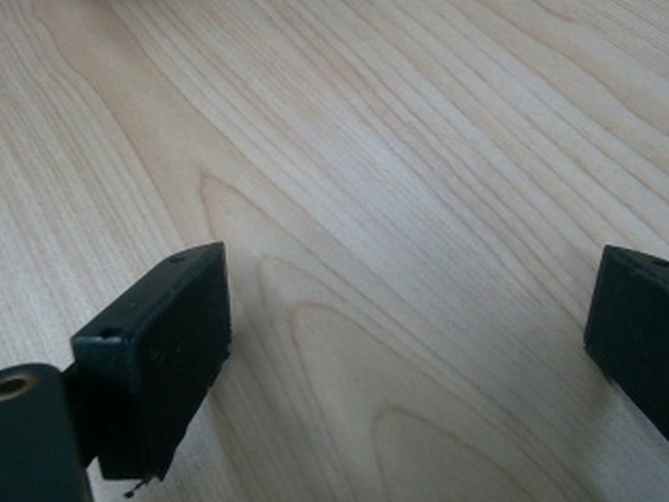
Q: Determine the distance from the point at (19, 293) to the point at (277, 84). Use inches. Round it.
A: 3 in
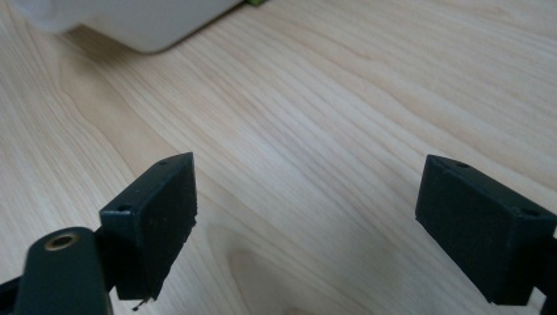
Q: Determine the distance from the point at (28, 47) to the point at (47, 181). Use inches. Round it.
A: 4 in
